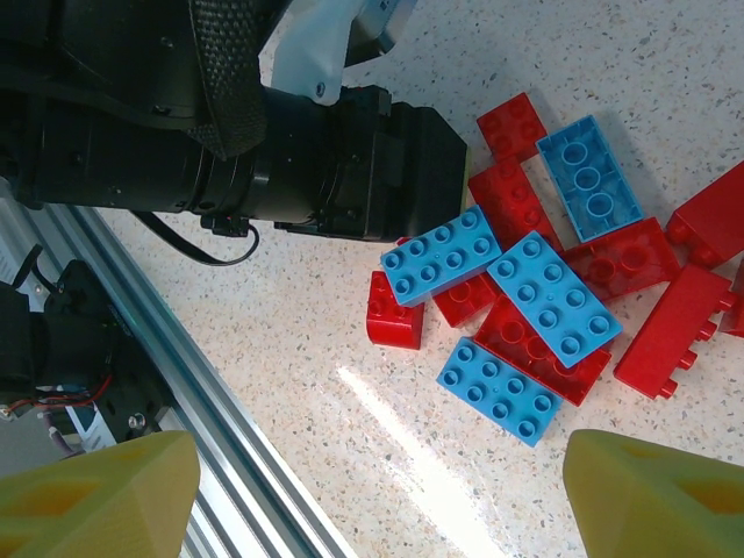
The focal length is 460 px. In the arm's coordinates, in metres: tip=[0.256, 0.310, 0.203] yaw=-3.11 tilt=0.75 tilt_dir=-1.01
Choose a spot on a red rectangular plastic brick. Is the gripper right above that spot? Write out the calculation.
Red rectangular plastic brick: pixel (678, 322)
Spot straight below the gripper: (514, 395)
Error right in the picture ≈ 0.077 m
Error up in the picture ≈ 0.035 m
Picture right, in the arm's axes = (cos(yaw), sin(yaw)) = (cos(-3.11), sin(-3.11)) = (-1.000, -0.032)
Picture up, in the arm's axes = (-sin(yaw), cos(yaw)) = (0.032, -1.000)
Move = error right × picture right + error up × picture up = 0.077 × (-1.000, -0.032) + 0.035 × (0.032, -1.000) = (-0.076, -0.037) m
Target = tip + move = (0.256, 0.310) + (-0.076, -0.037) = (0.180, 0.273) m
Distance to move = √((-0.076)² + (-0.037)²) = 0.085 m
Lined up (within 0.02 m)? 0.085 ≥ 0.02, so no
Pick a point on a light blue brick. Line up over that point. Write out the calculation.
Light blue brick: pixel (598, 197)
Spot straight below the gripper: (514, 395)
Error right in the picture ≈ 0.049 m
Error up in the picture ≈ 0.102 m
Picture right, in the arm's axes = (cos(yaw), sin(yaw)) = (cos(-3.11), sin(-3.11)) = (-1.000, -0.032)
Picture up, in the arm's axes = (-sin(yaw), cos(yaw)) = (0.032, -1.000)
Move = error right × picture right + error up × picture up = 0.049 × (-1.000, -0.032) + 0.102 × (0.032, -1.000) = (-0.046, -0.104) m
Target = tip + move = (0.256, 0.310) + (-0.046, -0.104) = (0.210, 0.206) m
Distance to move = √((-0.046)² + (-0.104)²) = 0.114 m
Lined up before the move (within 0.02 m)? 0.114 ≥ 0.02, so no
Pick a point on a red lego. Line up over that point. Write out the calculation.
Red lego: pixel (513, 127)
Spot straight below the gripper: (514, 395)
Error right in the picture ≈ 0.009 m
Error up in the picture ≈ 0.153 m
Picture right, in the arm's axes = (cos(yaw), sin(yaw)) = (cos(-3.11), sin(-3.11)) = (-1.000, -0.032)
Picture up, in the arm's axes = (-sin(yaw), cos(yaw)) = (0.032, -1.000)
Move = error right × picture right + error up × picture up = 0.009 × (-1.000, -0.032) + 0.153 × (0.032, -1.000) = (-0.004, -0.153) m
Target = tip + move = (0.256, 0.310) + (-0.004, -0.153) = (0.252, 0.157) m
Distance to move = √((-0.004)² + (-0.153)²) = 0.153 m
Lined up before the move (within 0.02 m)? 0.153 ≥ 0.02, so no
